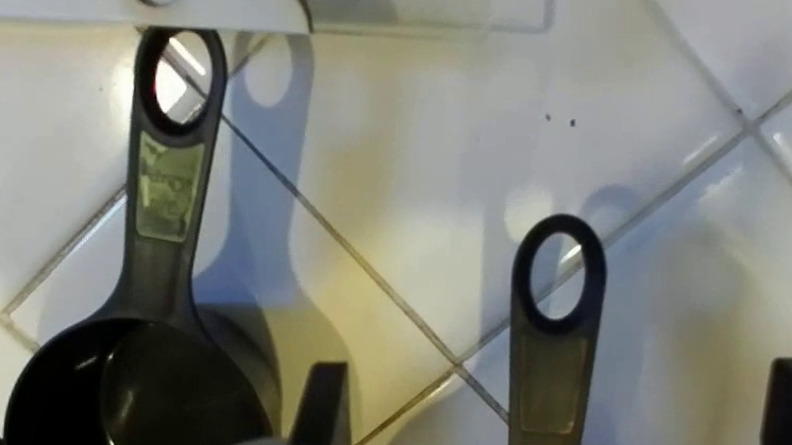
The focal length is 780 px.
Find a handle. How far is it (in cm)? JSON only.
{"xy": [168, 143], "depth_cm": 19.1}
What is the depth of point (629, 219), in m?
0.222
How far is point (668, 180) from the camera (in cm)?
21.8
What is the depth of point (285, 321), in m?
0.241
